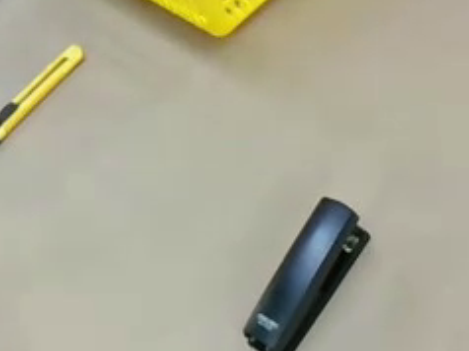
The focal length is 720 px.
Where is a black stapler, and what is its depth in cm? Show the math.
Pixel: (332, 241)
Edge pixels: (258, 350), (352, 209)
Apparent size = sqrt((352 - 258)^2 + (350 - 209)^2) = 169 px
Physical size ≈ 11.7 cm
Depth = focal length * physical size / apparent size = 720 * 11.7 / 169 = 49.8 cm
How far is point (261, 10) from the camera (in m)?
0.685
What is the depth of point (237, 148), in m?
0.608
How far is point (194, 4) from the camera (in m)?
0.629
